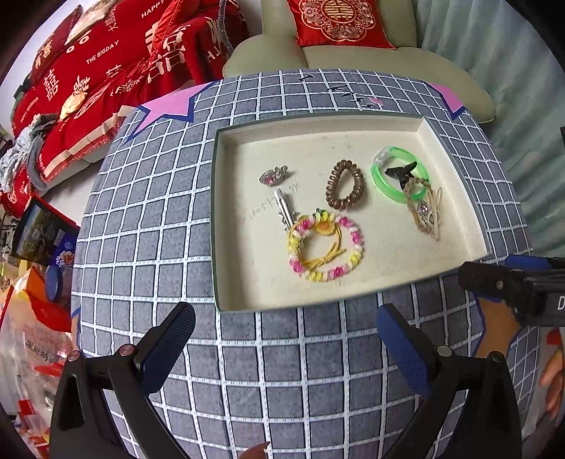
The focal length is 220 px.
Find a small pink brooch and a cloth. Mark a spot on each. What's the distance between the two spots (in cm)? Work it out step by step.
Small pink brooch: at (273, 175), depth ≈ 22.4 cm
Cloth: at (148, 219), depth ≈ 24.0 cm
Difference across the image ≈ 16.9 cm
Depth difference = 24.0 - 22.4 = 1.6 cm
Straight-line distance = √(difference across the image² + depth difference²) = √(16.9² + 1.6²) = 17.0 cm
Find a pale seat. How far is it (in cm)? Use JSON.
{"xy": [352, 60], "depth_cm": 52.1}
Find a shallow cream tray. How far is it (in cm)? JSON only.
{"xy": [240, 275], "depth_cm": 20.7}
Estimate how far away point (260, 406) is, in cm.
16.7
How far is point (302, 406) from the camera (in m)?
0.164
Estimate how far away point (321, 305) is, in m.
0.196
